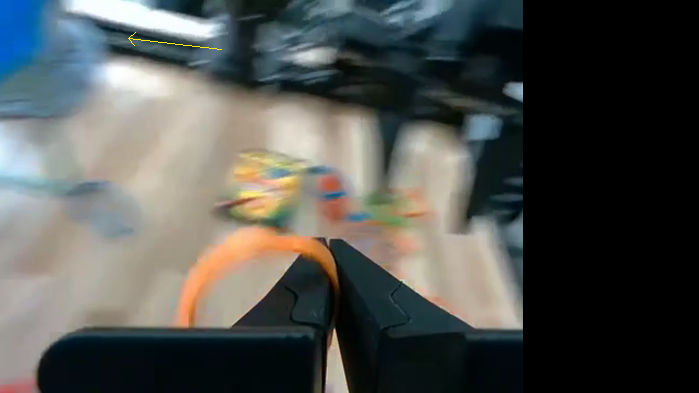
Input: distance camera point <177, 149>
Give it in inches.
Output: 17.2 inches.
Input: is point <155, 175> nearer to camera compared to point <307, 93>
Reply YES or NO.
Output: YES.
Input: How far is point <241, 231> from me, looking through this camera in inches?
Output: 14.3 inches.
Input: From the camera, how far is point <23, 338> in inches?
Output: 10.7 inches.
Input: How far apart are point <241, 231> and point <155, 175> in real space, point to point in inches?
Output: 4.8 inches.
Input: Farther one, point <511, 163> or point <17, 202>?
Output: Point <17, 202>.
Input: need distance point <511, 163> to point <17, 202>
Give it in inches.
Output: 16.3 inches.
